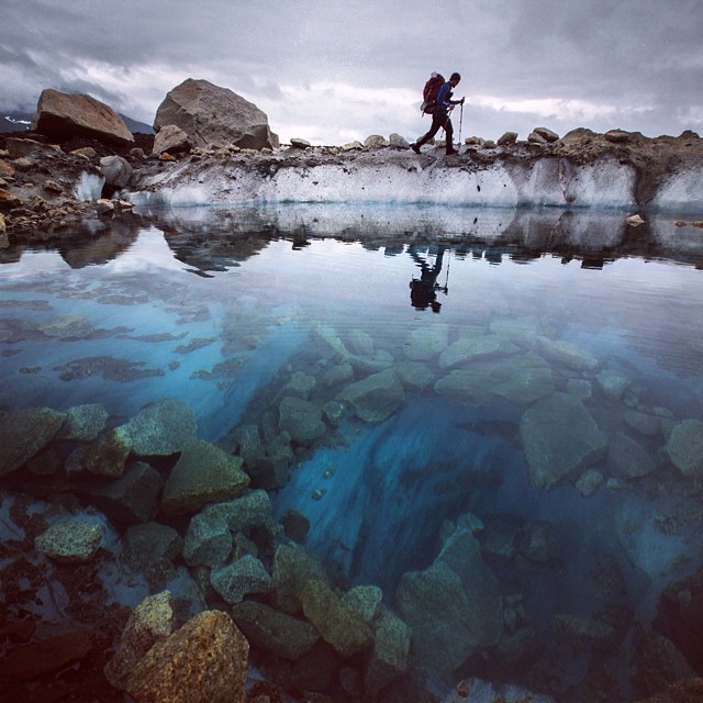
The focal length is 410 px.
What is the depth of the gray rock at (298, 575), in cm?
200.6
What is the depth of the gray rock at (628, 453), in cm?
256.8
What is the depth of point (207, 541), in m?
2.09
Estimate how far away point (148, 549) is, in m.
2.08
